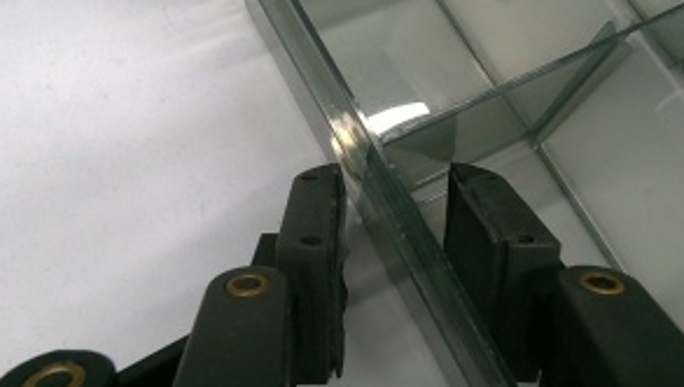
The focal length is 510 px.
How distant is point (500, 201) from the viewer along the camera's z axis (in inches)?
3.16

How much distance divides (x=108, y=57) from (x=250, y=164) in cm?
4.5

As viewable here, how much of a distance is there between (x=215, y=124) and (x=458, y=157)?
56mm

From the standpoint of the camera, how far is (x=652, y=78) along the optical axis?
3.33 inches

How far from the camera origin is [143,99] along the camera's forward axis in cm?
12.1

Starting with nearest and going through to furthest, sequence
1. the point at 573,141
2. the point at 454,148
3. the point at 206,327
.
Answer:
1. the point at 206,327
2. the point at 454,148
3. the point at 573,141

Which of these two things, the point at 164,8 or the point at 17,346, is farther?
the point at 164,8

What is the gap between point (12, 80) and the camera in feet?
0.40

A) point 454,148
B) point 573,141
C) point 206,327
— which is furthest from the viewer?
point 573,141

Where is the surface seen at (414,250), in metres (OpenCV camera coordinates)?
(0.010, 0.008, 0.071)

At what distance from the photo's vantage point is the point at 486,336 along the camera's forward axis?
5.9 centimetres

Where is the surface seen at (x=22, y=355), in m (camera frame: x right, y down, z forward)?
(-0.063, 0.032, 0.101)

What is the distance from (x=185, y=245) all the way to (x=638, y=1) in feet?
0.43

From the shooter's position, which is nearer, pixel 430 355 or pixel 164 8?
pixel 430 355

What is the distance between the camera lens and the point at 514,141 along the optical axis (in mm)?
115

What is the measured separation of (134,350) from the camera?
0.10m

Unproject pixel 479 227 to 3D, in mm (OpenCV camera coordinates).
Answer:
(21, 5, 77)

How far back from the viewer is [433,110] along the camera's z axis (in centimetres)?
12.3

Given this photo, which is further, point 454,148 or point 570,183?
point 570,183

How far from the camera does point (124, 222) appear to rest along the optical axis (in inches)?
4.37

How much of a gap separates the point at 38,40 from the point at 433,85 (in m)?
0.10

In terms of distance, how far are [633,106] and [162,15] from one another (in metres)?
0.11

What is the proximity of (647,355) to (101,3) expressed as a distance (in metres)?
0.14
